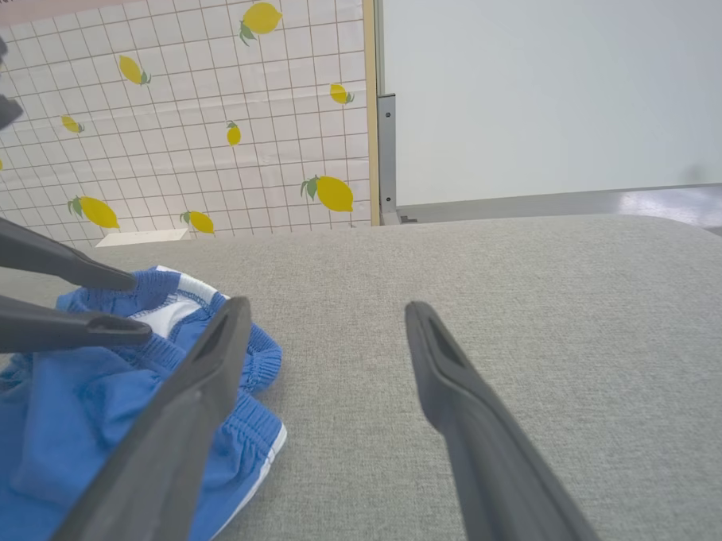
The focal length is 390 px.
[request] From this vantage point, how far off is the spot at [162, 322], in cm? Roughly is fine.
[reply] 23 cm.
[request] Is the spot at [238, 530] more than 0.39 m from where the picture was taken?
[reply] No.
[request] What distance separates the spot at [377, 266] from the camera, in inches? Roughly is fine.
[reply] 14 in.
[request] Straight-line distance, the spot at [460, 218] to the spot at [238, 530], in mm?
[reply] 1072 mm.
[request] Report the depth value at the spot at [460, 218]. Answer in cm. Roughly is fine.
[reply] 115 cm.
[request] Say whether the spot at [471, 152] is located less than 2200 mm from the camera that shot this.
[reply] Yes.
